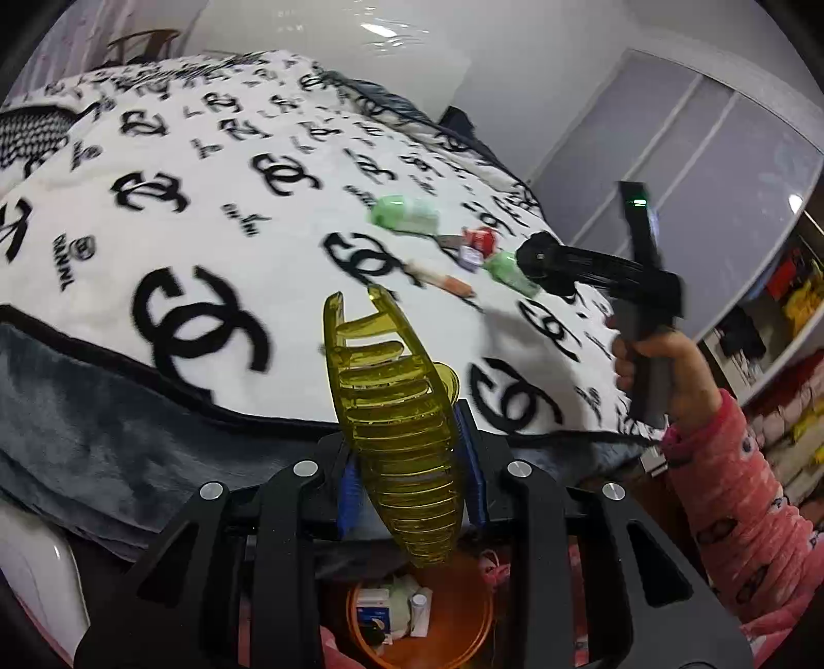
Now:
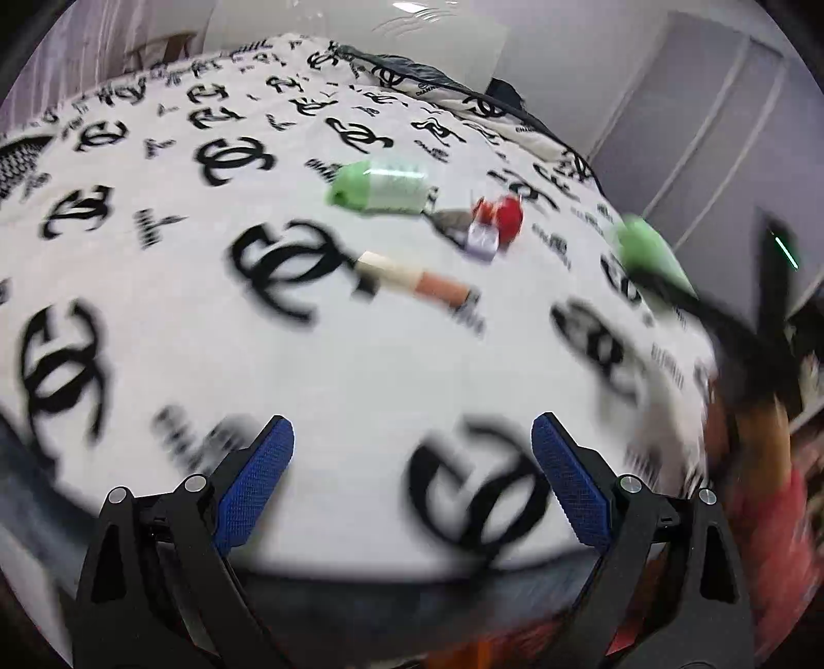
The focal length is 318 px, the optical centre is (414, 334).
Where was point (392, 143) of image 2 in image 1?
[394, 176]
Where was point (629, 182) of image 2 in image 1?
[566, 205]
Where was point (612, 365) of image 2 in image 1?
[559, 337]
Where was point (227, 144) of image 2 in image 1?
[274, 160]
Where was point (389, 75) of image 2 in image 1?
[372, 105]
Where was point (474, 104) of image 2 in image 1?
[443, 139]
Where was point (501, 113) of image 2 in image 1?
[465, 148]
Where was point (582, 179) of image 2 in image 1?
[529, 207]
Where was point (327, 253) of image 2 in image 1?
[387, 257]
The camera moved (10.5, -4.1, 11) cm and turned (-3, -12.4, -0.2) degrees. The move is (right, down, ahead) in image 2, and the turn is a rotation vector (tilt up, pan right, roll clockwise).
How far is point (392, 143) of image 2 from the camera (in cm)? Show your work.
Same point in image 1: (394, 176)
Lens distortion: too large to triangulate
Depth ≈ 38.3 cm
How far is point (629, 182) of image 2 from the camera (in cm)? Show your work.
Same point in image 1: (566, 205)
Lens distortion: too large to triangulate
Depth ≈ 165.8 cm
